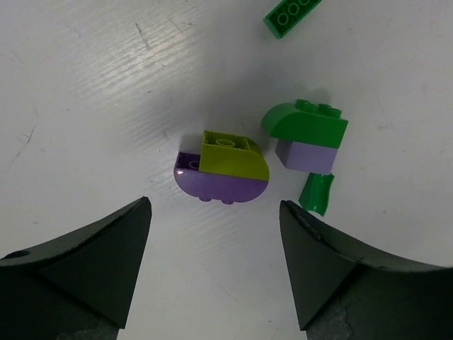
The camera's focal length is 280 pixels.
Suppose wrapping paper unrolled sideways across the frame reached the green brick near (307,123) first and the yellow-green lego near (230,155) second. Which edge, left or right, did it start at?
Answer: Right
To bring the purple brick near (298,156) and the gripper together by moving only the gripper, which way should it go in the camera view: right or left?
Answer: Right
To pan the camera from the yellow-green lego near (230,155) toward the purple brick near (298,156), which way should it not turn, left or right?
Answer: Left
